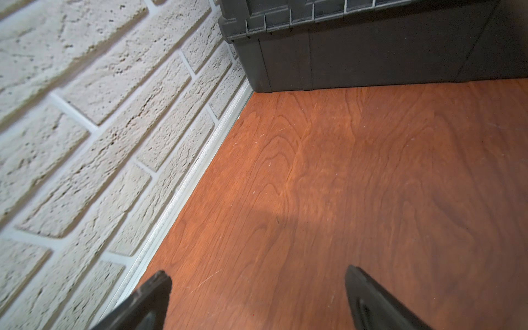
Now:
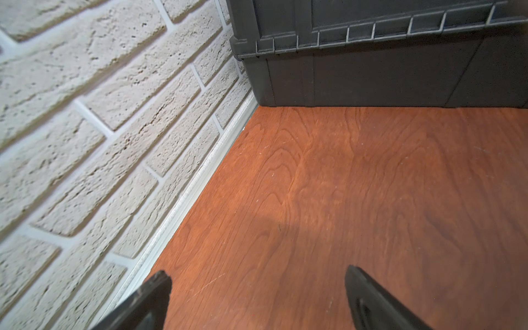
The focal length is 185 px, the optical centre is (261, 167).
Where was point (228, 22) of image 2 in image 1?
[217, 3]
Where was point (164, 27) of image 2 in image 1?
[145, 9]
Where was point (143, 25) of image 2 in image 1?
[122, 7]
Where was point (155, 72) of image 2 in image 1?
[139, 60]
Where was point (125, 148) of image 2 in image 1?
[113, 143]
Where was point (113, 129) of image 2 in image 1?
[97, 124]
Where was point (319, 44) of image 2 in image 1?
[314, 17]
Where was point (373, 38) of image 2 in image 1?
[374, 6]
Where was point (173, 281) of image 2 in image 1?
[172, 280]
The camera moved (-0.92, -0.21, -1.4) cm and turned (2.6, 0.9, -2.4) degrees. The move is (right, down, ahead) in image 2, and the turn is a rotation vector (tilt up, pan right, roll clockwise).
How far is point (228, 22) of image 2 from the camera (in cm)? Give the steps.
In image 1: (217, 3)
Lens distortion: small, but non-square pixels can throw off triangulation
Estimated depth ≈ 35.8 cm
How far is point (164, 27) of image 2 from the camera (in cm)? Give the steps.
In image 1: (145, 9)
Lens distortion: small, but non-square pixels can throw off triangulation
Estimated depth ≈ 25.4 cm
